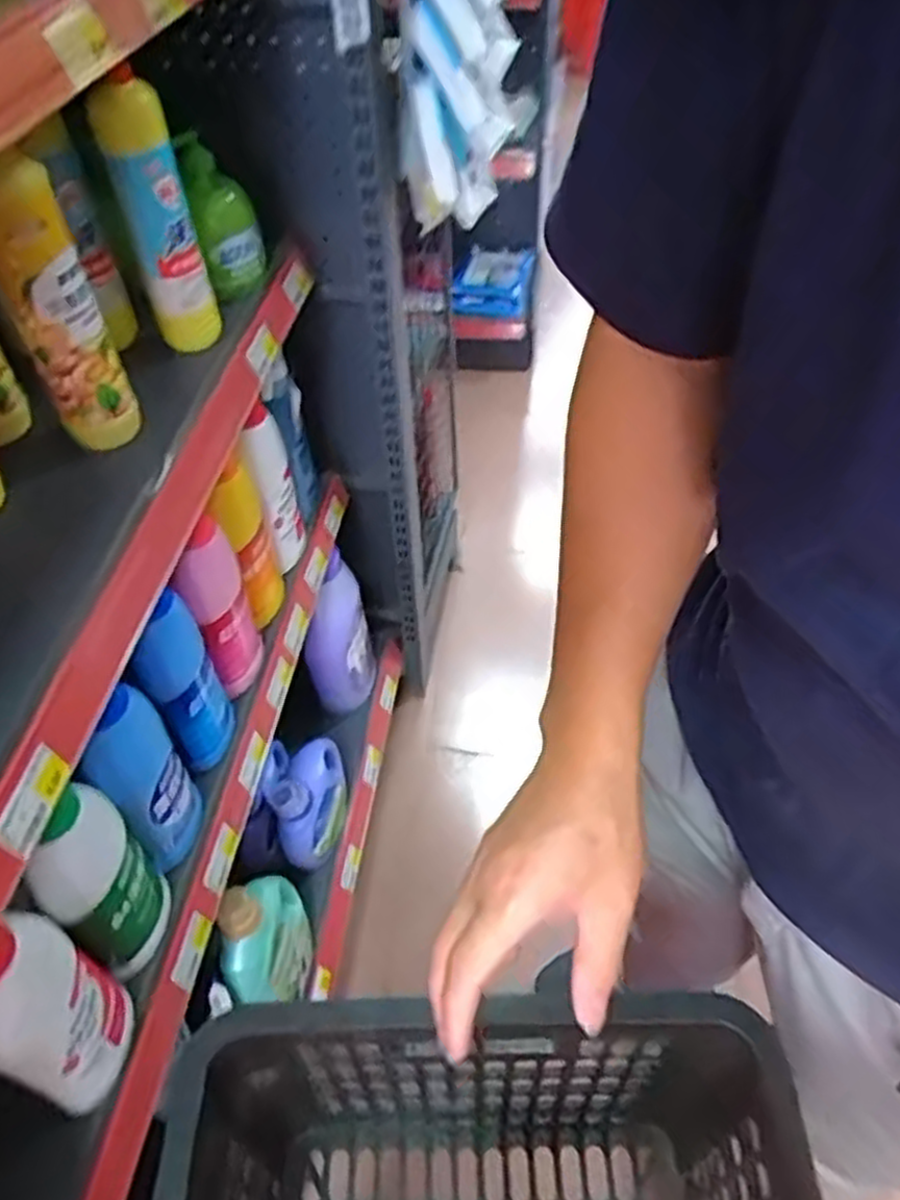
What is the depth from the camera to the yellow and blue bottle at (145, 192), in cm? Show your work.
Opposite edges: (113, 70), (206, 351)
Actual size across the line of sight ≈ 23.5 cm
Size in the image = √((206 - 113)² + (351 - 70)²) = 296 px
Focal length ≈ 810 px
Depth = focal length × actual size / size in the image = 810 × 23.5 / 296 = 64.3 cm
